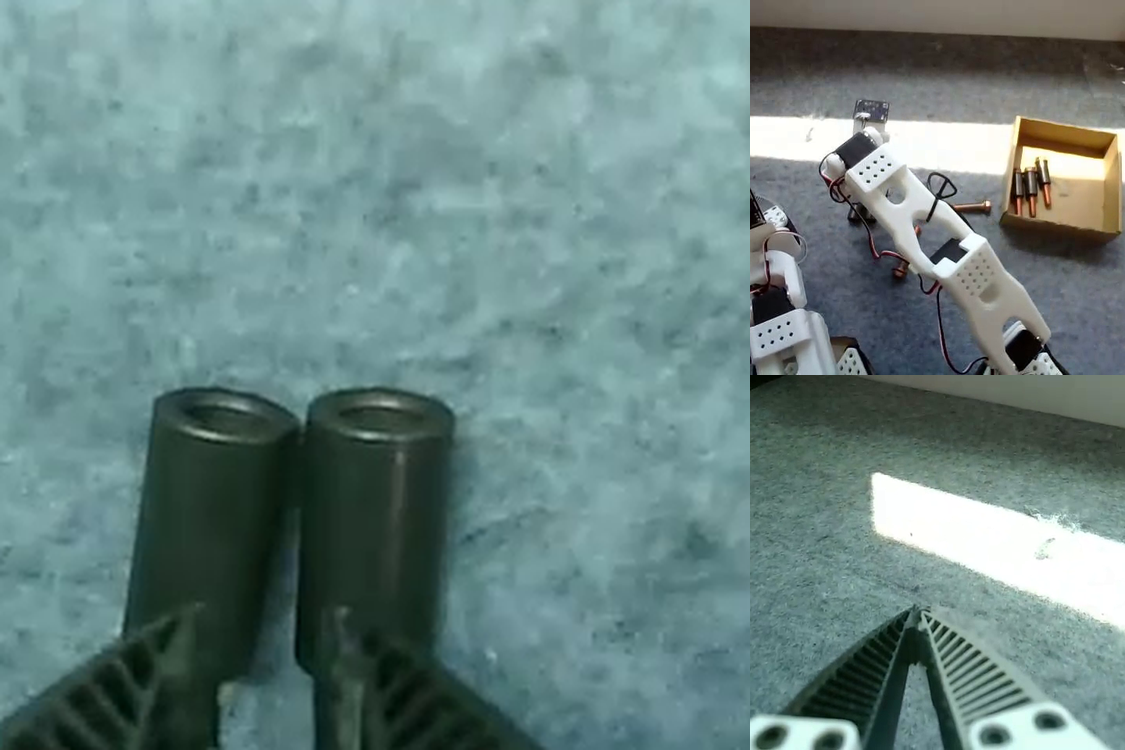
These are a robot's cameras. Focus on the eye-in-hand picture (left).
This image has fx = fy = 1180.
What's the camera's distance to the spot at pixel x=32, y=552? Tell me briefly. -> From where the picture was taken, the spot at pixel x=32, y=552 is about 6.2 in away.
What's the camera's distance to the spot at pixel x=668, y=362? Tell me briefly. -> From where the picture was taken, the spot at pixel x=668, y=362 is about 5.6 in away.
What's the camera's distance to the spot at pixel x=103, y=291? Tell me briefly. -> From where the picture was taken, the spot at pixel x=103, y=291 is about 5.7 in away.
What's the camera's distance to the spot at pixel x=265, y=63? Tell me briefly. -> From where the picture was taken, the spot at pixel x=265, y=63 is about 5.4 in away.
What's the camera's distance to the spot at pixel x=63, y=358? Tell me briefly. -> From where the picture was taken, the spot at pixel x=63, y=358 is about 5.8 in away.
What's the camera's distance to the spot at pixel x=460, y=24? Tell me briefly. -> From where the picture was taken, the spot at pixel x=460, y=24 is about 5.3 in away.
